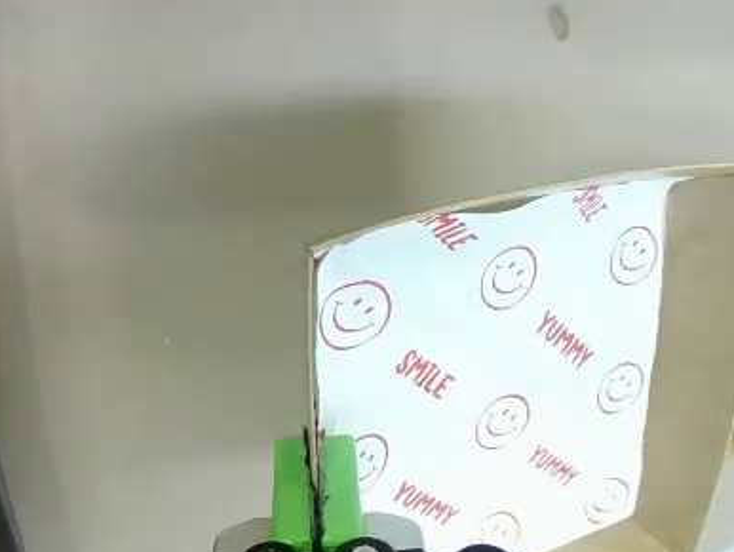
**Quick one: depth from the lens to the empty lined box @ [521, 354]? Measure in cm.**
around 18.7 centimetres

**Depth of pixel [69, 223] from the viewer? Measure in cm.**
around 25.4 centimetres

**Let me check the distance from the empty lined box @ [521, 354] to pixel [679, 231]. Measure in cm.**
around 6.3 centimetres

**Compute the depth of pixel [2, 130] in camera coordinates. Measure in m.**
around 0.236 metres

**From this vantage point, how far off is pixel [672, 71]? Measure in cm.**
around 30.7 centimetres

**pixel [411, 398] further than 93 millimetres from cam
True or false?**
true

